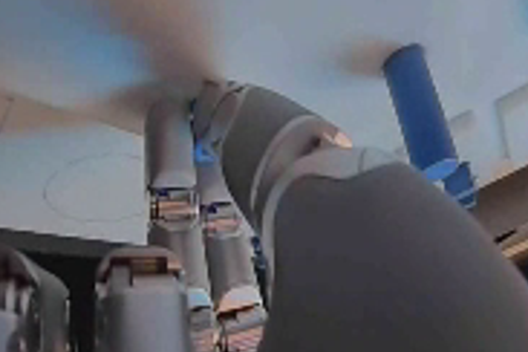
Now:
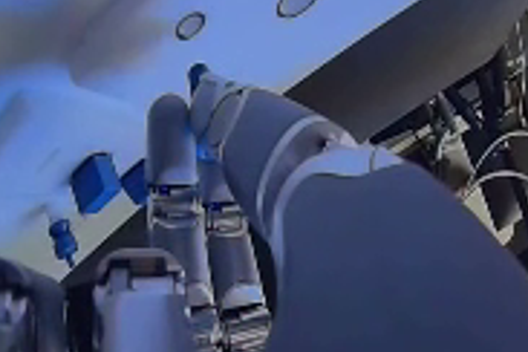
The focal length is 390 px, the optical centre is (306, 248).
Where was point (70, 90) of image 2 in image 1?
[490, 117]
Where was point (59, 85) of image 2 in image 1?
[489, 111]
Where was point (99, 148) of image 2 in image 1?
[467, 159]
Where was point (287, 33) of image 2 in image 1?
out of view
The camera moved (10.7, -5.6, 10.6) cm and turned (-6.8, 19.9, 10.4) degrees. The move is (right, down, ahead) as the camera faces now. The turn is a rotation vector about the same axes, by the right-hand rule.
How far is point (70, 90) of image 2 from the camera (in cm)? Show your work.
Match in image 1: (490, 117)
Lens distortion: too large to triangulate
Depth ≈ 12.7 cm
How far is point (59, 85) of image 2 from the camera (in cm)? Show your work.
Match in image 1: (489, 111)
Lens distortion: too large to triangulate
Depth ≈ 12.1 cm
